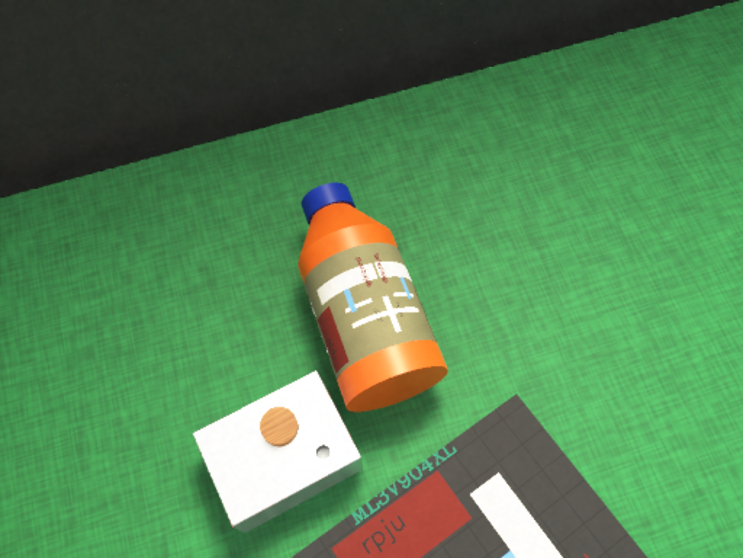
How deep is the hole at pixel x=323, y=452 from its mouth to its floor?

about 0.9 centimetres

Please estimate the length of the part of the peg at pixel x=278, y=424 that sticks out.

about 0.7 centimetres

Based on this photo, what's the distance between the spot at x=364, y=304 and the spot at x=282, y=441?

about 8.0 centimetres

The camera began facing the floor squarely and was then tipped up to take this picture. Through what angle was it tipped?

about 24°

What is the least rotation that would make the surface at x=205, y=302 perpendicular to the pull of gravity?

about 0°

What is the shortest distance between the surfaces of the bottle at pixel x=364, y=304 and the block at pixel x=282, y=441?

about 0.5 centimetres

